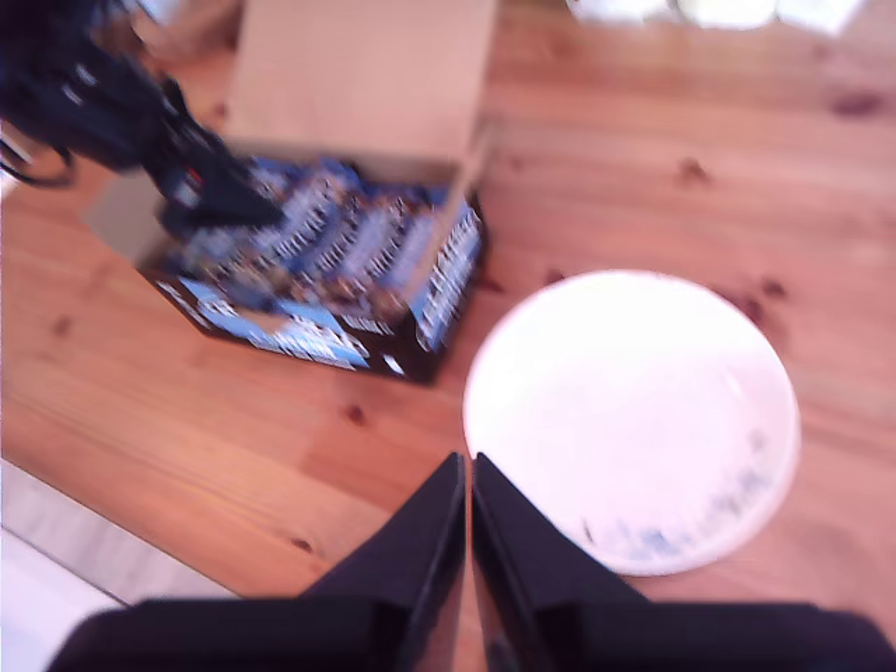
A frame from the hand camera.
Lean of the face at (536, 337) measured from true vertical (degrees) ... 44 degrees
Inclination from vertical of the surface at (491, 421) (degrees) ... 41 degrees
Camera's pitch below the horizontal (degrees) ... 54 degrees
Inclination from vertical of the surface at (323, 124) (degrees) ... 64 degrees
